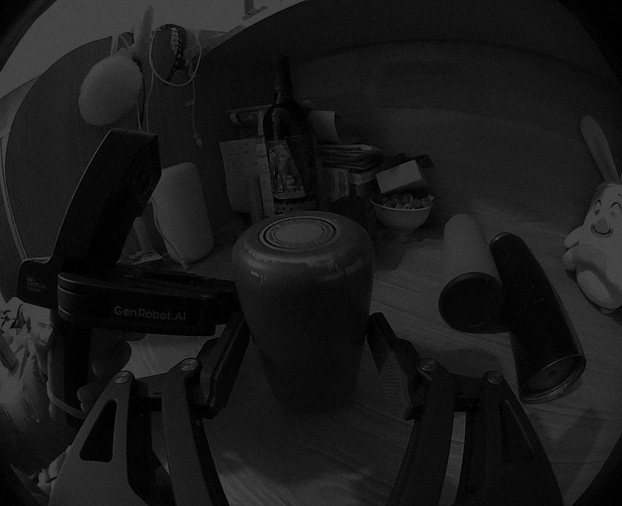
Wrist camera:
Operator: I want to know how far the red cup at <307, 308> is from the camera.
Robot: Around 8.2 centimetres
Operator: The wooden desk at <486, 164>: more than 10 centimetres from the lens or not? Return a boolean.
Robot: True
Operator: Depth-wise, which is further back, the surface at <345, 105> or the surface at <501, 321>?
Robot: The surface at <345, 105>
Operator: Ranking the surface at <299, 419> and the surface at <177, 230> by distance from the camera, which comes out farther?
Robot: The surface at <177, 230>
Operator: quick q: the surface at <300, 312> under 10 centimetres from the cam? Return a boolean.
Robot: True
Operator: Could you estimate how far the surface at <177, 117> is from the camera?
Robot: Around 33.1 centimetres
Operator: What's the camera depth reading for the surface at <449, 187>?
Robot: Around 35.3 centimetres
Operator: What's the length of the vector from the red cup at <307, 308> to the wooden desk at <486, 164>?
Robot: Around 40.3 centimetres
